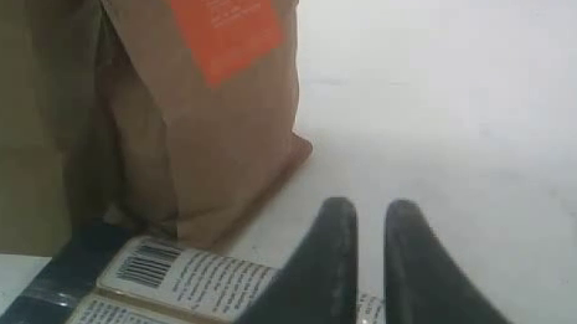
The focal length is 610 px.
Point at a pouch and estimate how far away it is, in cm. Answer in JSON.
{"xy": [202, 58], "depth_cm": 31.3}
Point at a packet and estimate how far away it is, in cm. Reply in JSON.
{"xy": [148, 308], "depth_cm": 29.2}
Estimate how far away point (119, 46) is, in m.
0.286
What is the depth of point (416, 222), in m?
0.105
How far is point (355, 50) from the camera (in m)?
0.579
